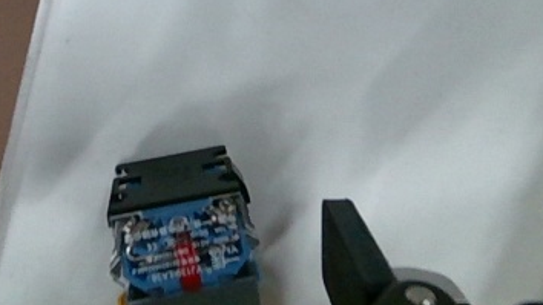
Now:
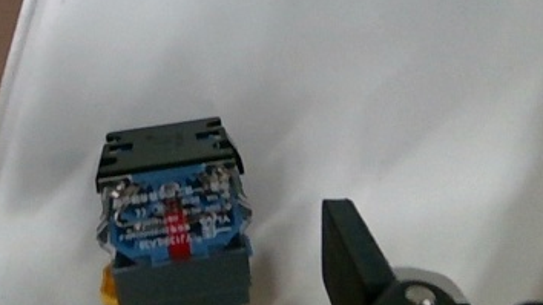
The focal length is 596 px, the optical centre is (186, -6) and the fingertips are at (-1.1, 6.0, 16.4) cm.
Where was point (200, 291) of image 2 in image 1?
out of view
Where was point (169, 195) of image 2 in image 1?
[178, 229]
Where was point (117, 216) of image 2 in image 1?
[129, 251]
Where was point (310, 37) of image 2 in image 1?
[307, 58]
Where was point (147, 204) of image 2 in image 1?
[158, 238]
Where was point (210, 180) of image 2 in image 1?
[218, 212]
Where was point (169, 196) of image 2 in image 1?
[178, 230]
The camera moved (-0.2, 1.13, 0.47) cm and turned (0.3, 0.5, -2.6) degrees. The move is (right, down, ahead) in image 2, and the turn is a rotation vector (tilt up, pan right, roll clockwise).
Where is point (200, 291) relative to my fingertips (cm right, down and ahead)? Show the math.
Same point in image 1: out of view, so can't triangulate
Depth by eye ~ 15.4 cm
Right of the camera = (x - centre x) * depth / focal length = (200 - 186) * 15.4 / 596 = 0.4 cm
Down from the camera = (y - centre y) * depth / focal length = (291 - (-6)) * 15.4 / 596 = 7.7 cm
From the fingertips = (right, down, depth) - fingertips = (0.4, 7.7, 15.4) - (-1.1, 6.0, 16.4) = (1.5, 1.7, -1.0) cm
Between the fingers? maybe
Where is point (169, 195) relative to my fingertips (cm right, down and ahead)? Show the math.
Same point in image 1: (178, 229)
Lens distortion: small
Without the rotation = (178, 229) rotated by (-0.3, -0.5, 2.6) degrees = (162, 232)
Shift in y = 232 - 195 = 37 px
Pixels from centre = 232 - (-6) = 238 px
Depth = (focal length * move down - pixels from centre * move ahead) / shift = (596 * 1.13 - 238 * 0.47) / 37 = (673.48 - 111.86) / 37 = 561.62 / 37 = 15.2 cm
Right of the camera = (x - centre x) * depth / focal length = (169 - 186) * 15.2 / 596 = -0.4 cm
Down from the camera = (y - centre y) * depth / focal length = (195 - (-6)) * 15.2 / 596 = 5.1 cm
From the fingertips = (right, down, depth) - fingertips = (-0.4, 5.1, 15.2) - (-1.1, 6.0, 16.4) = (0.7, -0.9, -1.2) cm
Between the fingers? yes
